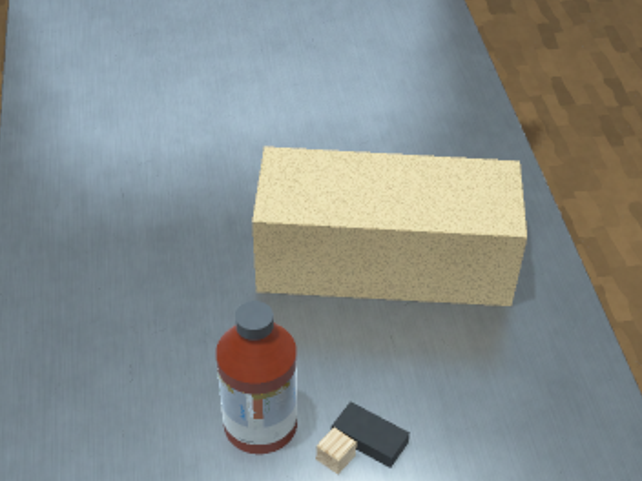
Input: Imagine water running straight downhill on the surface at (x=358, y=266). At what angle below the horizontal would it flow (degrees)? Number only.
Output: 90
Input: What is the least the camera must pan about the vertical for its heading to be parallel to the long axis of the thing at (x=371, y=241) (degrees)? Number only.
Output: 87
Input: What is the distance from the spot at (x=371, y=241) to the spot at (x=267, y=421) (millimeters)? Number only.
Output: 207
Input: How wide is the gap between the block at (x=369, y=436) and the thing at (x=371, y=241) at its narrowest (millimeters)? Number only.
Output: 138
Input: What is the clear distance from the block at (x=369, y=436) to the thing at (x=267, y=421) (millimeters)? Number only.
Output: 32
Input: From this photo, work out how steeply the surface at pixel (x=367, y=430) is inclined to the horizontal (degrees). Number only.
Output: 1
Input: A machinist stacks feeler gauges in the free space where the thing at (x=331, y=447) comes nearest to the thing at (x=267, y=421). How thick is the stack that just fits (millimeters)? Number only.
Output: 30
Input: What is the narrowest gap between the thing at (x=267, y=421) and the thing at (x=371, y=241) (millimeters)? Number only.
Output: 123
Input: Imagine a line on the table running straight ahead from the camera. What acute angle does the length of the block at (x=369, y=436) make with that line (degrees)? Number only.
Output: 57
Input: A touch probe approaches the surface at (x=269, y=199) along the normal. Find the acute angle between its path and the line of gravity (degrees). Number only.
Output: 0
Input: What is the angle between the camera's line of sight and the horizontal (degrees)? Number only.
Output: 45
